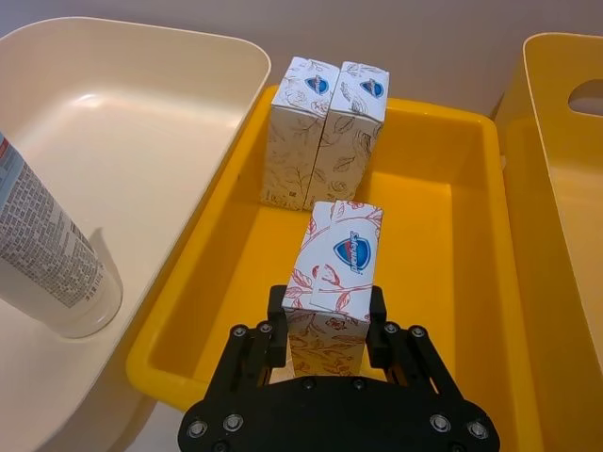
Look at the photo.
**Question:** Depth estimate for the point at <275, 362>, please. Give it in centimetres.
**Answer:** The camera is 14.6 centimetres from the point at <275, 362>.

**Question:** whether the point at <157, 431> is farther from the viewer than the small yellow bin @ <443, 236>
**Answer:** No.

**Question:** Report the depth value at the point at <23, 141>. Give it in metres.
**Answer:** The camera is 0.345 metres from the point at <23, 141>.

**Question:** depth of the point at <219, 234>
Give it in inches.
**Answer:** Its depth is about 8.8 inches.

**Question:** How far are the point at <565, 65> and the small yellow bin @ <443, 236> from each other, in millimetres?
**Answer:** Just about 159 millimetres.

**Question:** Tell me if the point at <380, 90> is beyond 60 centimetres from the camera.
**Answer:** No.

